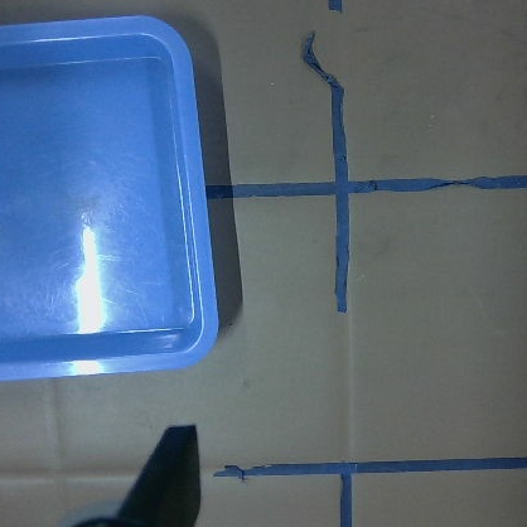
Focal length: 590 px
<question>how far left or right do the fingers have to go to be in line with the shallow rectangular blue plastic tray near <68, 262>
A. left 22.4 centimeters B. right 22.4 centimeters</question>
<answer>A. left 22.4 centimeters</answer>
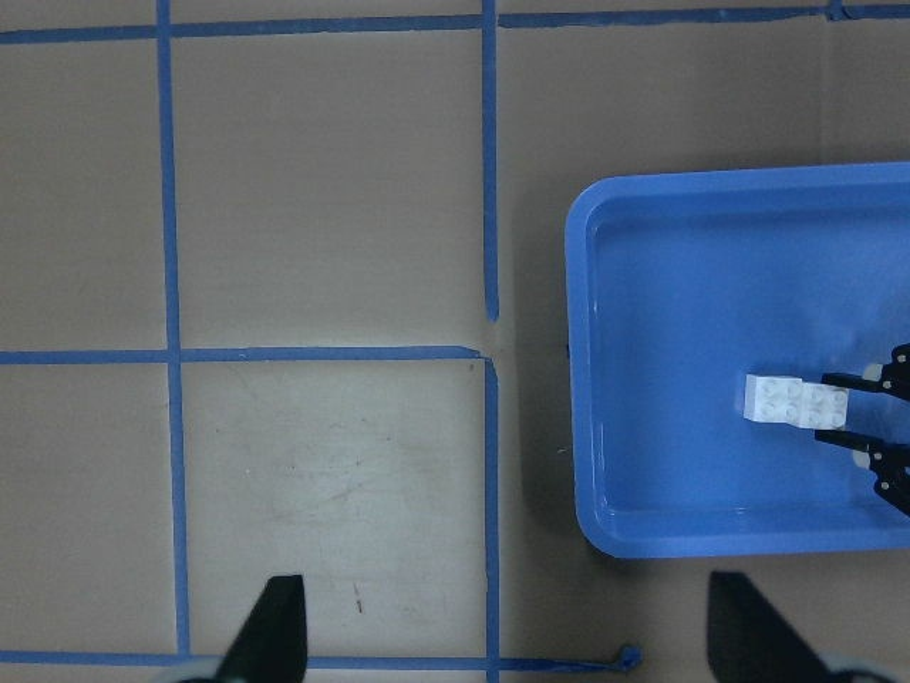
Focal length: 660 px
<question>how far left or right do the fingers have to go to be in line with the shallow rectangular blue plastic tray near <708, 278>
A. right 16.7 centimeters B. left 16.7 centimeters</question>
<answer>A. right 16.7 centimeters</answer>
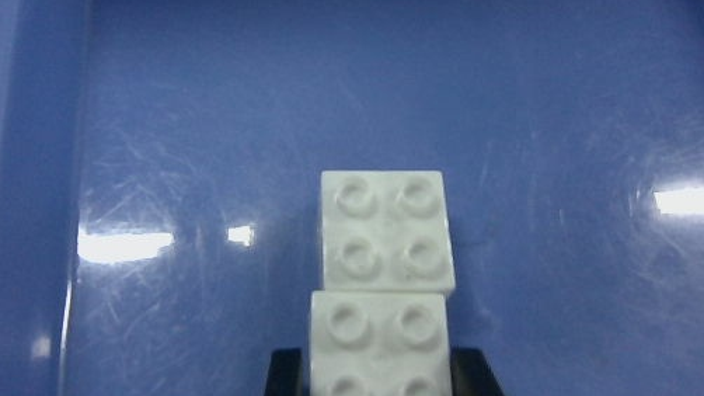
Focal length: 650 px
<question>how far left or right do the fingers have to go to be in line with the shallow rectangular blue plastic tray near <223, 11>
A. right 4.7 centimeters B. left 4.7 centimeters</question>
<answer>B. left 4.7 centimeters</answer>
